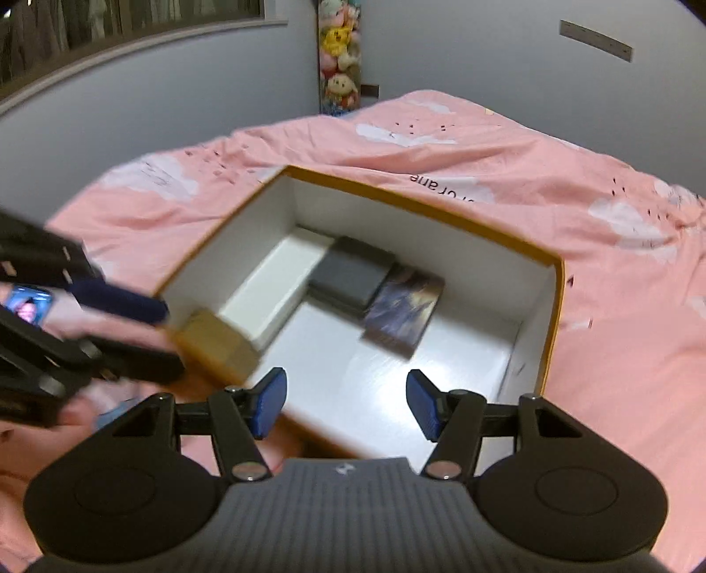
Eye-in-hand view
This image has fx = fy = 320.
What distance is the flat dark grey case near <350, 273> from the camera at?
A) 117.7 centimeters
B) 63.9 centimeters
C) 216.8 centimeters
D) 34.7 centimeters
D
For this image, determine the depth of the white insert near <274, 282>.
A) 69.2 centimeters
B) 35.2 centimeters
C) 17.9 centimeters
B
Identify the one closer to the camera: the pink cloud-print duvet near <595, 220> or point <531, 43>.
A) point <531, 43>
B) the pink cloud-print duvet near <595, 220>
B
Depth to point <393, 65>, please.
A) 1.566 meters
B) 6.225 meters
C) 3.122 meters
A
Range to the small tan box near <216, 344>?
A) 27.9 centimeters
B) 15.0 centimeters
A
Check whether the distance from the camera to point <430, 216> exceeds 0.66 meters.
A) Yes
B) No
B
